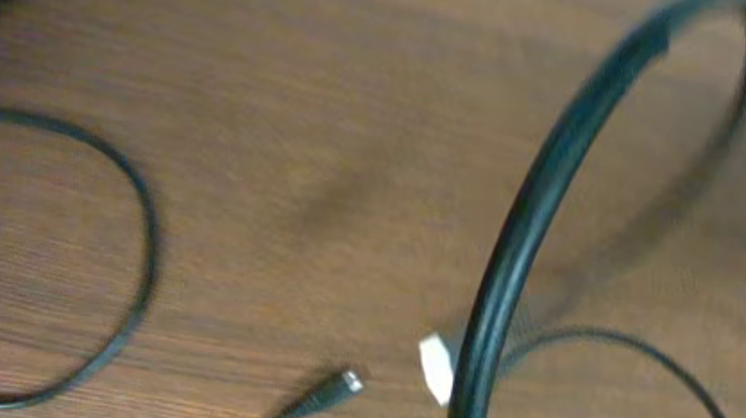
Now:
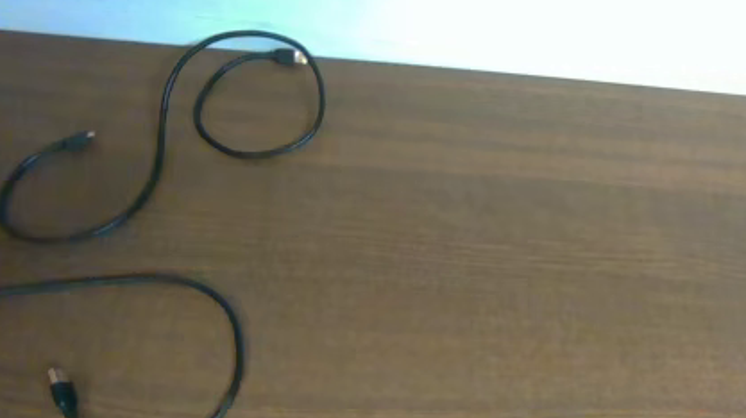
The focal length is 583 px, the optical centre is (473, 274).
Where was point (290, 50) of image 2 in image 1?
out of view
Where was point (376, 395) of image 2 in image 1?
[340, 335]
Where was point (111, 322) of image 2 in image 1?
out of view
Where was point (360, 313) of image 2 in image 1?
[331, 213]
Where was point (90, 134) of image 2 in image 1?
out of view
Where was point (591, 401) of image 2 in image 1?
[621, 378]
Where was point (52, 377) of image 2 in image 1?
out of view
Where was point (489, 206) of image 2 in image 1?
[530, 83]
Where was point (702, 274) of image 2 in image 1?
out of view
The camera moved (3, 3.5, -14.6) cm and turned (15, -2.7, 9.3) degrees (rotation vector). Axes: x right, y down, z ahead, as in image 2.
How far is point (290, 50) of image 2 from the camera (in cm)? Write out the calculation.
In image 1: out of view, so can't triangulate
Depth ≈ 62.5 cm
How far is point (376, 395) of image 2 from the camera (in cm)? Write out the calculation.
In image 1: (340, 335)
Lens distortion: small
Corrected for the turn = (340, 335) rotated by (-15, 2.7, -9.3) degrees = (386, 516)
Shift in y = 516 − 395 = 121 px
Pixels from centre = 516 − 274 = 242 px
Depth = (focal length × move down − pixels from centre × move ahead) ÷ shift = (583 × 3.5 − 242 × (-14.6)) ÷ 121 = (2040.5 − (-3533.2)) ÷ 121 = 5573.7 ÷ 121 = 46.1 cm
